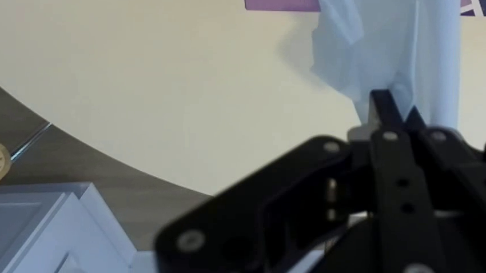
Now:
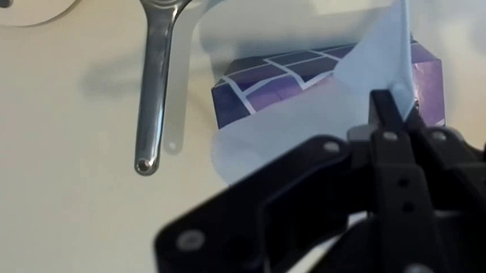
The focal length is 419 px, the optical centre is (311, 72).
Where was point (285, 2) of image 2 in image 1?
out of view
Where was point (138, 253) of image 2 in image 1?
[151, 61]
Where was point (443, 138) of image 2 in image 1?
on the gripper
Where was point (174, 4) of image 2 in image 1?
out of view
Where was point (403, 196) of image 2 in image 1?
on the gripper
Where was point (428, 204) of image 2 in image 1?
on the gripper
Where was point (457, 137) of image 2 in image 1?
on the gripper
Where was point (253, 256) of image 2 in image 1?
on the gripper
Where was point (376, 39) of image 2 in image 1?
moved
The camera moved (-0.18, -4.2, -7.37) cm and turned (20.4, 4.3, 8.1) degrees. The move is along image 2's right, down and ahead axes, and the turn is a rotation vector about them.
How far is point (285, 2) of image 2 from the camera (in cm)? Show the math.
Match in image 1: out of view, so can't triangulate
Depth by eye ≈ 51.0 cm
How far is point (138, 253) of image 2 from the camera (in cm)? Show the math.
Match in image 1: (151, 61)
Lens distortion: small
Without the rotation = (151, 61) rotated by (-20.4, -4.3, -8.1) degrees = (112, 246)
Parallax in x = 112 − 138 = -26 px
Pixels from centre = 112 − 311 = -199 px
Depth = (focal length × move right − pixels from centre × move ahead) / parallax = (419 × (-0.18) − (-199) × (-7.37)) / (-26) = (-75.42 − 1466.63) / (-26) = -1542.05 / (-26) = 59.3 cm
